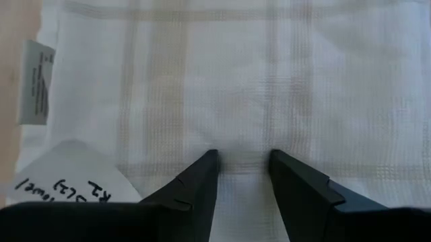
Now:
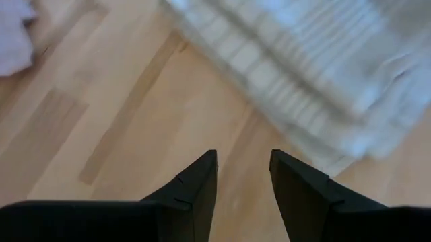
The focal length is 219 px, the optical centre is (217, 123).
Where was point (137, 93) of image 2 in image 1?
out of view
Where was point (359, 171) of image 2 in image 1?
[359, 22]
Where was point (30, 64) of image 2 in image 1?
out of view
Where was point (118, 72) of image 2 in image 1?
out of view
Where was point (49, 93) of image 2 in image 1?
out of view
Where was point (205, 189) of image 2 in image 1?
on the gripper
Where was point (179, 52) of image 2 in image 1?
out of view
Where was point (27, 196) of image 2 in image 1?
out of view
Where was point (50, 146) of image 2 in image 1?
out of view
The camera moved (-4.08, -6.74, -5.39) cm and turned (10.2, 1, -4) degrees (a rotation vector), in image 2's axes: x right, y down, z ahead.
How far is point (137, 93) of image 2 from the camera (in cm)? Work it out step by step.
Match in image 1: out of view, so can't triangulate
Depth ≈ 20.3 cm
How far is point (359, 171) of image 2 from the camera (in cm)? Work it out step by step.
Match in image 1: (359, 22)
Lens distortion: small
Without the rotation = (359, 22) rotated by (-10.2, -1, 4) degrees = (351, 76)
Parallax in y = 76 − 171 = -95 px
Pixels from centre = 76 − 123 = -47 px
Depth = (focal length × move down − pixels from centre × move ahead) ÷ parallax = (219 × (-6.74) − (-47) × (-5.39)) ÷ (-95) = (-1476.06 − 253.33) ÷ (-95) = -1729.39 ÷ (-95) = 18.2 cm
